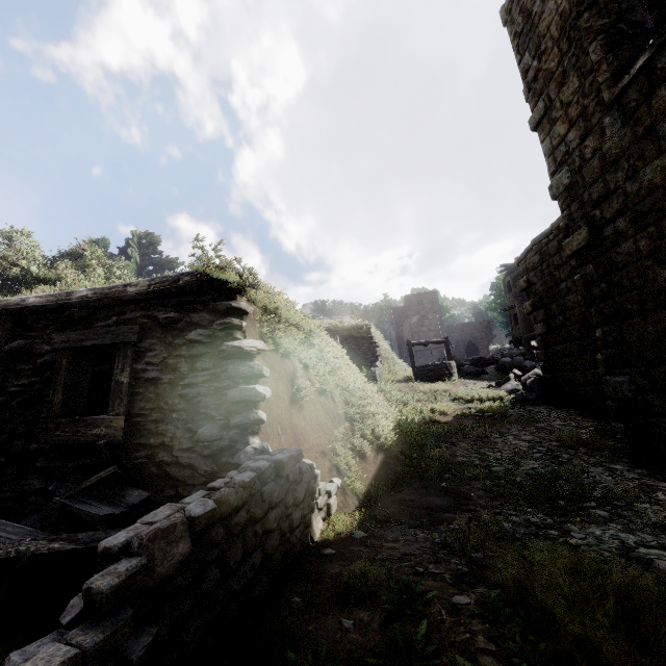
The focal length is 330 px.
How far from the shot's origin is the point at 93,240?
2995 centimetres

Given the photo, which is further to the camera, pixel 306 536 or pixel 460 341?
pixel 460 341

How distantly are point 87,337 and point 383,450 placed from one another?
4.50m

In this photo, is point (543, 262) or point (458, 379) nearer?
point (543, 262)

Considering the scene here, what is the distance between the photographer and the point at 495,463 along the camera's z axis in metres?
5.83

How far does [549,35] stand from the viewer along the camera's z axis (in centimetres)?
652

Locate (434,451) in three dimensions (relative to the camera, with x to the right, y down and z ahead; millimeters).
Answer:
(1915, 2229, 6285)

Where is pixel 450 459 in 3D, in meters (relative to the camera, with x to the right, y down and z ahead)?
(2.09, 2.26, 5.95)

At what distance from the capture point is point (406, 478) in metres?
5.09

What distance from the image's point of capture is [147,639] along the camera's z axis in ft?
4.70

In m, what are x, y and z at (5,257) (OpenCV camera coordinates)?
(-12.29, -2.83, 12.50)

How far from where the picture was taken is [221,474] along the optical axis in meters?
3.29

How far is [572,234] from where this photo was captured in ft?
22.2

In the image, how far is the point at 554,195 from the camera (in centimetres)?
708

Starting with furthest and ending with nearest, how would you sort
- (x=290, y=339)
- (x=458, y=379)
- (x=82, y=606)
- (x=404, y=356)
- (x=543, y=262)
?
1. (x=404, y=356)
2. (x=458, y=379)
3. (x=543, y=262)
4. (x=290, y=339)
5. (x=82, y=606)

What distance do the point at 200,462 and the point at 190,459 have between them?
5.2 inches

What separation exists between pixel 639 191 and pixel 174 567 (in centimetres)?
727

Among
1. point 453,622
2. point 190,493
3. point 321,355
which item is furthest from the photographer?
point 321,355

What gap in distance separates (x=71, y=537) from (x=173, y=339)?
221 centimetres

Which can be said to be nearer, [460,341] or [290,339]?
[290,339]

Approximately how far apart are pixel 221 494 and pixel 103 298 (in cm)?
352

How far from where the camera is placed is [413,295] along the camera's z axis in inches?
1644

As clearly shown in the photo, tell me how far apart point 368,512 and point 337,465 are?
658 mm
